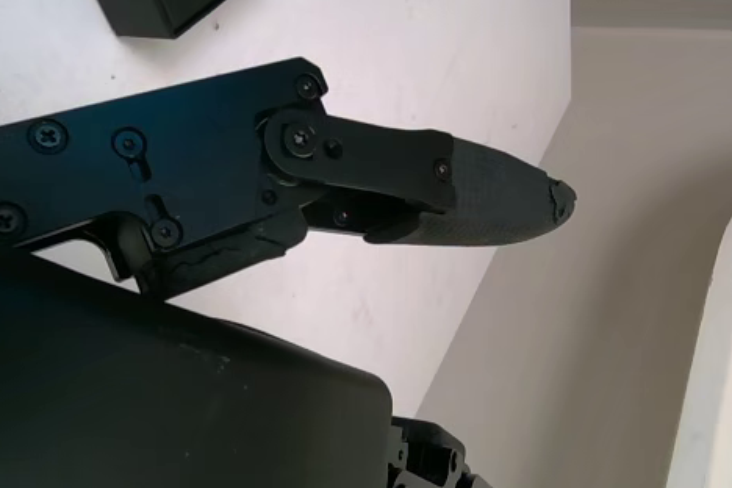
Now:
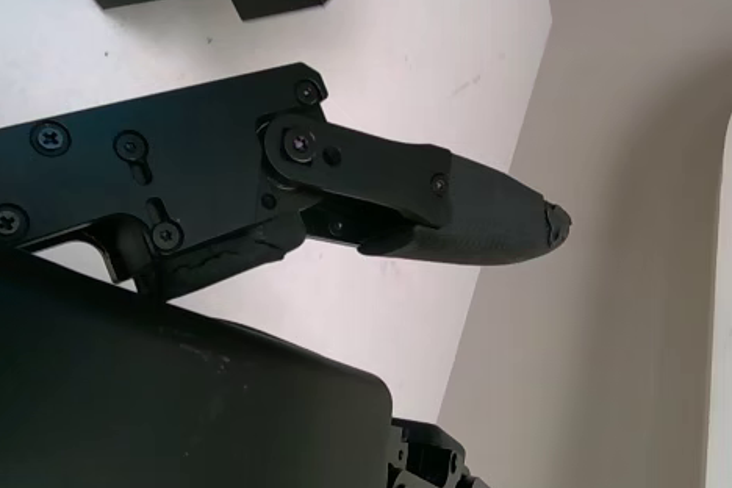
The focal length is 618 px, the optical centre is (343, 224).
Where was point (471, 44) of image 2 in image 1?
[484, 110]
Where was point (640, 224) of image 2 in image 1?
[625, 311]
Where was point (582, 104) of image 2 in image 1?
[589, 181]
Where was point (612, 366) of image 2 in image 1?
[573, 448]
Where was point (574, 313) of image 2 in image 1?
[545, 388]
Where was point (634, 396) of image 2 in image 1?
[589, 483]
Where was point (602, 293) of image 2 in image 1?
[576, 373]
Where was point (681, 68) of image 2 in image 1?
[691, 164]
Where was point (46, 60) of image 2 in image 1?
[52, 76]
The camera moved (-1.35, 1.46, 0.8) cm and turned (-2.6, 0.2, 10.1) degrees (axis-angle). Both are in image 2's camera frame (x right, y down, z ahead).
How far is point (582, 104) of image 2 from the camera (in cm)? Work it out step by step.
Match in image 1: (589, 181)
Lens distortion: small
Without the rotation = (589, 181) rotated by (2.6, -0.2, -10.1) degrees = (574, 110)
Parallax in x = 574 − 582 = -8 px, too small to triangulate
Depth ≈ 127.2 cm
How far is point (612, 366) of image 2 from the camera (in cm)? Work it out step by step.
Match in image 1: (573, 448)
Lens distortion: small
Without the rotation = (573, 448) rotated by (2.6, -0.2, -10.1) degrees = (600, 374)
Parallax in x = 600 − 612 = -12 px
Pixels from centre = 600 − 343 = 257 px
Depth = (focal length × move right − pixels from centre × move ahead) / parallax = (618 × (-1.35) − 257 × 0.8) / (-12) = (-834.3 − 205.6) / (-12) = -1039.9 / (-12) = 86.7 cm
